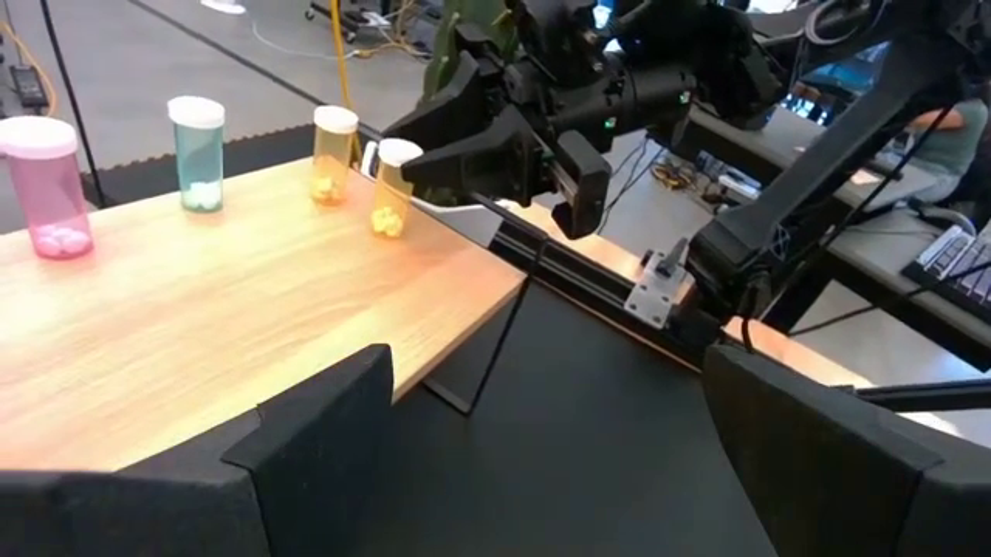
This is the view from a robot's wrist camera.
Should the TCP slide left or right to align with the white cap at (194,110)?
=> left
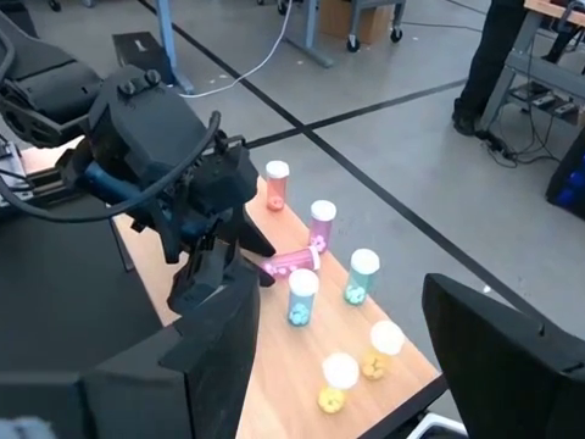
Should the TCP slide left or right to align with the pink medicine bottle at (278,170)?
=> left
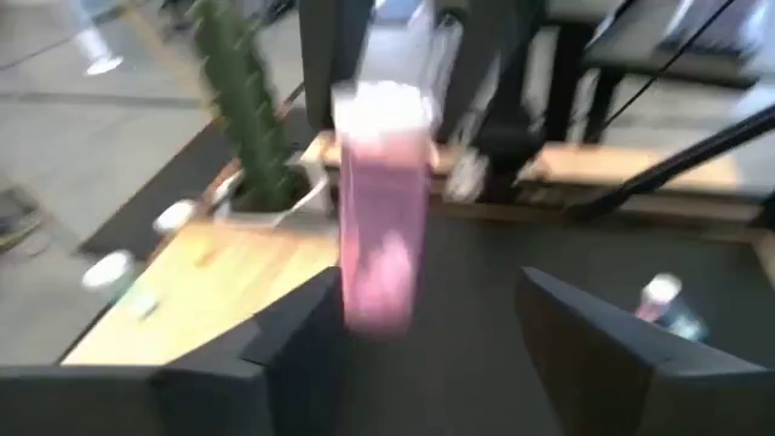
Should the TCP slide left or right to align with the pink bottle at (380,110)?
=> left
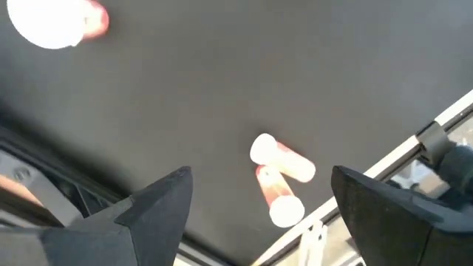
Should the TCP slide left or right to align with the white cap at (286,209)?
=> right
